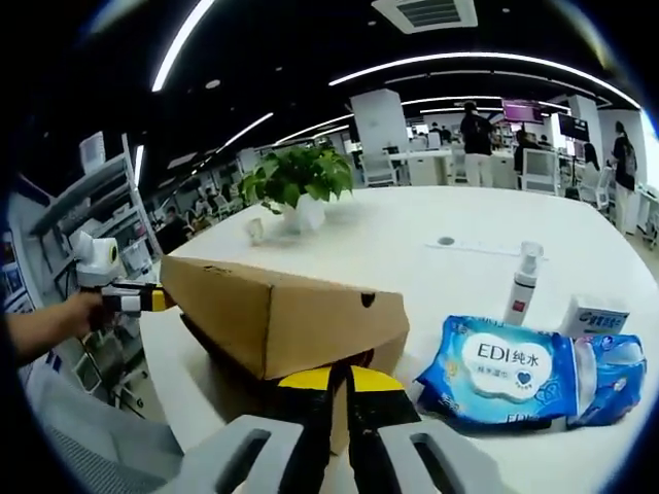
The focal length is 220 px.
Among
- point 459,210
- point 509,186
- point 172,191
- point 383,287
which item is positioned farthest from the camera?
point 172,191

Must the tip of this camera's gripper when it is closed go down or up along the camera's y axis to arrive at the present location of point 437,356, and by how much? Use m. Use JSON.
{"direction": "down", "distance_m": 0.035}

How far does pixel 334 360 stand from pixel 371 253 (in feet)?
1.288

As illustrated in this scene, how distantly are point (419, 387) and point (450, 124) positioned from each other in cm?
659.2

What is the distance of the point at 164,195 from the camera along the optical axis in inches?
171.32

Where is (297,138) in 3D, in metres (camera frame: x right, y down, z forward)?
(-1.161, -3.468, 5.202)

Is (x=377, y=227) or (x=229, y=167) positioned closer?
(x=377, y=227)

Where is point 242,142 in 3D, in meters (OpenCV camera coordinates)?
(-2.762, -3.484, 5.077)

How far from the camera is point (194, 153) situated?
4.317 meters

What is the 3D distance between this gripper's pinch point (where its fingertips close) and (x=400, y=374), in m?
0.132

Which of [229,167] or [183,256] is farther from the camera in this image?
[229,167]

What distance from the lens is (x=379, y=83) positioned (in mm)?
3881

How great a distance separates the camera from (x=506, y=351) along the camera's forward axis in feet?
0.536

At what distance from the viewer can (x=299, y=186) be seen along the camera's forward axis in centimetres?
60.2

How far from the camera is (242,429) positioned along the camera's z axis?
1.89 inches

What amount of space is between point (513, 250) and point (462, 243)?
0.121 meters

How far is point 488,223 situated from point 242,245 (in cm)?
83.9

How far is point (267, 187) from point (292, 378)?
0.622m

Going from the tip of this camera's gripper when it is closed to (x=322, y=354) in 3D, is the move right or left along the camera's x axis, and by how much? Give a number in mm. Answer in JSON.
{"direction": "left", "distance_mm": 19}

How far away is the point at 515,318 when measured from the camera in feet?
0.630

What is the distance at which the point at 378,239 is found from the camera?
545 mm

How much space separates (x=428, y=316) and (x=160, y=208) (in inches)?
263.00

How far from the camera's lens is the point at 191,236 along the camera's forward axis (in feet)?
14.234

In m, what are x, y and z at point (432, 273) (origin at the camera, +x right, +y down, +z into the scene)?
(0.169, 0.016, 0.369)

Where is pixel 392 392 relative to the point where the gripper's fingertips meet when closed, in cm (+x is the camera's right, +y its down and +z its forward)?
(1.1, -0.2, -4.9)

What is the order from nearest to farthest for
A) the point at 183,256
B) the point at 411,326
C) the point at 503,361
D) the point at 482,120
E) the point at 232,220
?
1. the point at 503,361
2. the point at 411,326
3. the point at 183,256
4. the point at 232,220
5. the point at 482,120

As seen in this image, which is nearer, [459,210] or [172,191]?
[459,210]
